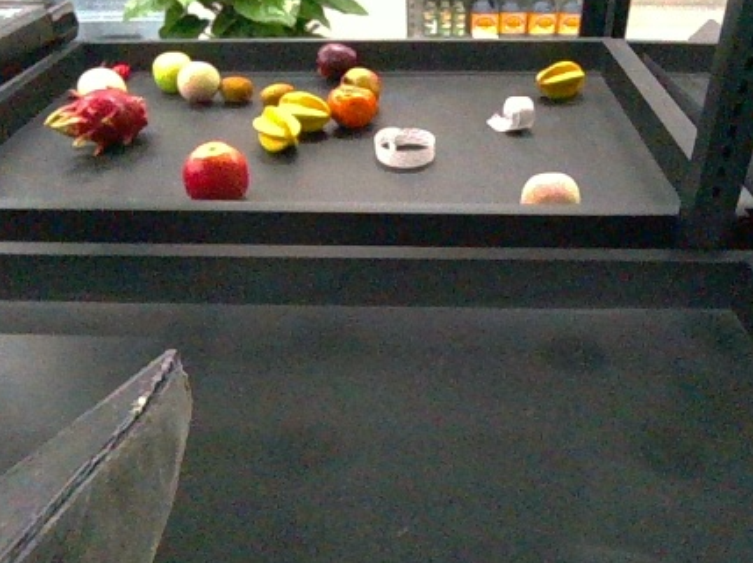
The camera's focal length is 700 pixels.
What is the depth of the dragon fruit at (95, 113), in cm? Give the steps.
Physical span: about 13.9 cm
Opposite edges: (70, 95), (133, 141)
Span in pixels = sqrt((133 - 70)^2 + (141 - 95)^2) = 78 px
Depth = focal length * physical span / span in pixels = 700 * 13.9 / 78 = 124.7 cm
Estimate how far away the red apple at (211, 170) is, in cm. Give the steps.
Physical span: about 9.3 cm
Opposite edges: (183, 170), (248, 170)
Span in pixels = 248 - 183 = 65 px
Depth = focal length * physical span / span in pixels = 700 * 9.3 / 65 = 100.2 cm
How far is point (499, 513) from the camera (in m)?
0.584
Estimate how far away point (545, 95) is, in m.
1.361
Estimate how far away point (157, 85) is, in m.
1.462
